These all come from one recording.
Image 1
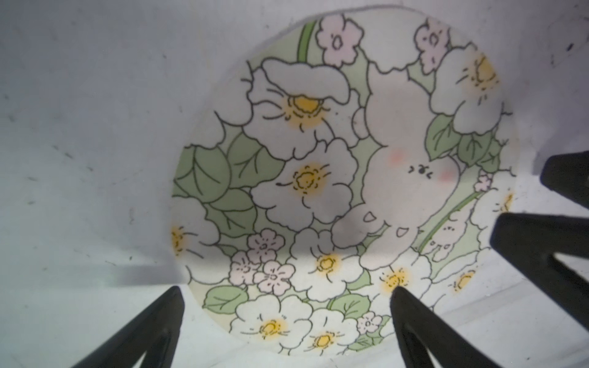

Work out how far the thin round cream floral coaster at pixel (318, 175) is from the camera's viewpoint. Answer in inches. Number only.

3.7

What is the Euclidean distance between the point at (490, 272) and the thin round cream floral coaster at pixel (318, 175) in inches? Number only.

5.6

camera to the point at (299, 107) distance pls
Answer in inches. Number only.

3.3

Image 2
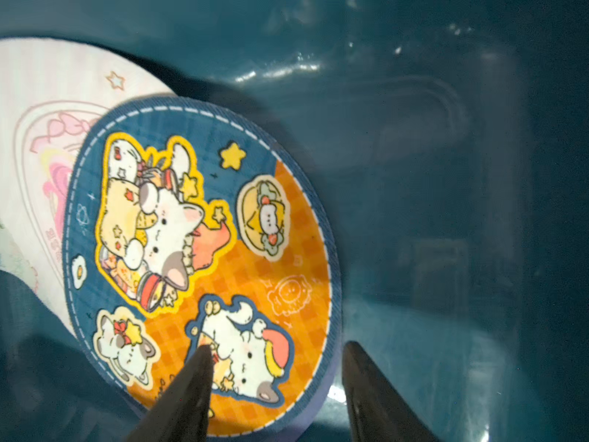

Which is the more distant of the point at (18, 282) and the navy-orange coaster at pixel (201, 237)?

point at (18, 282)

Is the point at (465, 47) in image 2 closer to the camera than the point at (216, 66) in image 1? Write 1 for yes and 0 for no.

0

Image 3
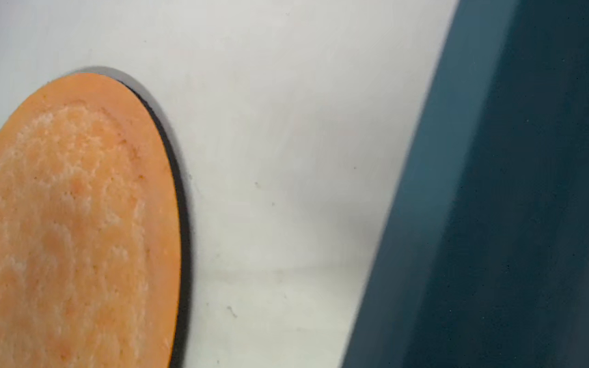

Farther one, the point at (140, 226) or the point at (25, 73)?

point at (25, 73)

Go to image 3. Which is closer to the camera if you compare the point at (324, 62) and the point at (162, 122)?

point at (324, 62)

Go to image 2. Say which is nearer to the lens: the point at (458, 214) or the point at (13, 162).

point at (458, 214)

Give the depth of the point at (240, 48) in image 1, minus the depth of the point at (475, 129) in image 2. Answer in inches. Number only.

-1.0

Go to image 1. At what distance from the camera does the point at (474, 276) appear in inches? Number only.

5.4

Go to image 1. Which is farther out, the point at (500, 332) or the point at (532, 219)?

point at (500, 332)

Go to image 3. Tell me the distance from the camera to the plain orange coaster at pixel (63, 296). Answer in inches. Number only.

8.4

